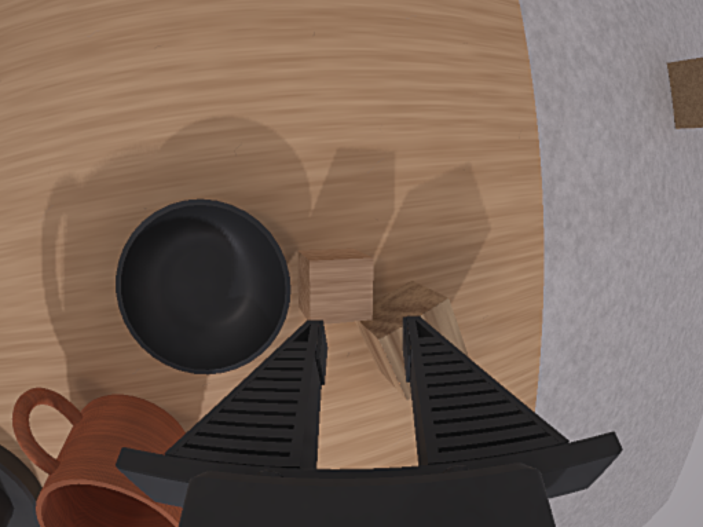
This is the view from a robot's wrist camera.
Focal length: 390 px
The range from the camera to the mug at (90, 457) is 14.4 cm.
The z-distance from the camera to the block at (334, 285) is 20.3 cm.
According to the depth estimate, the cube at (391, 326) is 21.1 cm from the camera.
